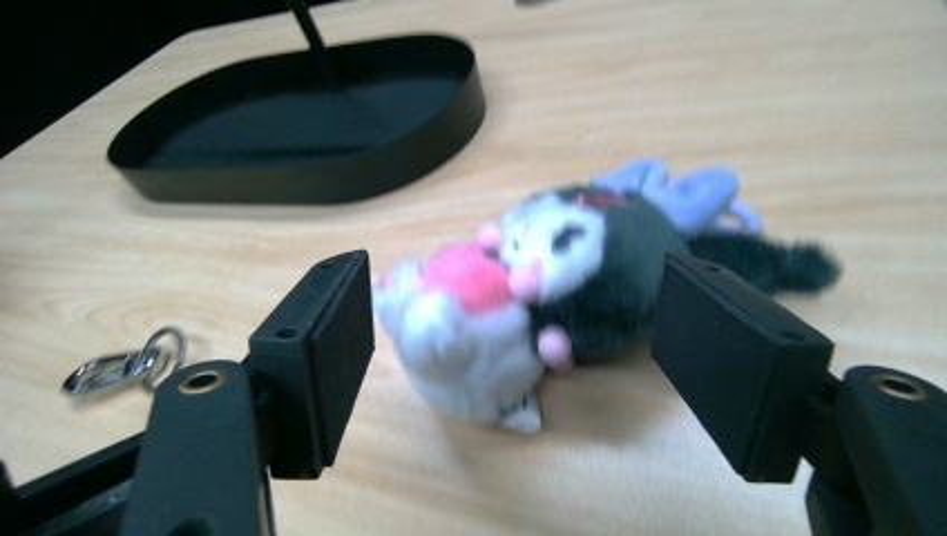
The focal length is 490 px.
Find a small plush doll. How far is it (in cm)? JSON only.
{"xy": [454, 320], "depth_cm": 13.3}
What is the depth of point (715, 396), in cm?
8.0
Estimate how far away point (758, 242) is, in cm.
14.0
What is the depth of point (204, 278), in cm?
26.7
